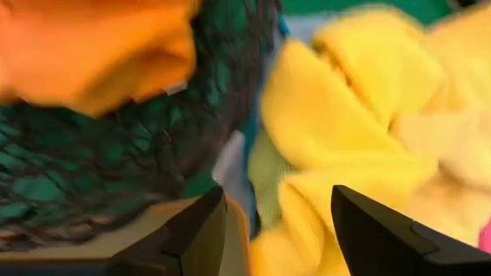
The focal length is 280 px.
> What horizontal-and-vertical displacement aligns the gripper with the yellow microfiber towel at pixel (381,74)? A rough figure will do. Answer in a sentence.
The horizontal and vertical correction to target the yellow microfiber towel at pixel (381,74) is 0.08m right and 0.04m up.
> What distance is the orange towel at pixel (78,55) from the robot's fingertips? A rough figure will do. Answer in a sentence.
From the fingertips, the distance to the orange towel at pixel (78,55) comes to 0.17m.
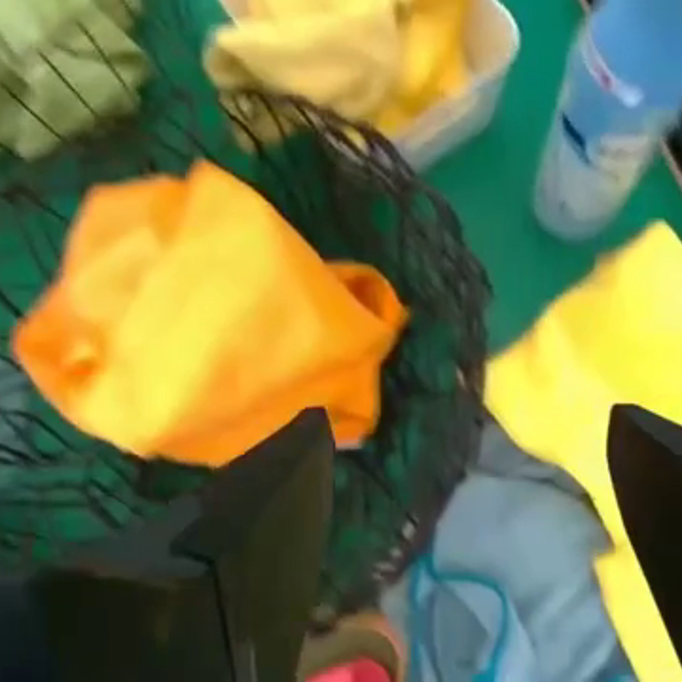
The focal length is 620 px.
> What horizontal-and-vertical displacement aligns the gripper with the yellow towel at pixel (366,55)? A rough figure will do. Answer in a sentence.
The horizontal and vertical correction to target the yellow towel at pixel (366,55) is 0.04m left and 0.09m up.
> What distance is the orange towel at pixel (197,332) from the robot's fingertips? A rough figure will do. Answer in a sentence.
From the fingertips, the distance to the orange towel at pixel (197,332) comes to 0.22m.
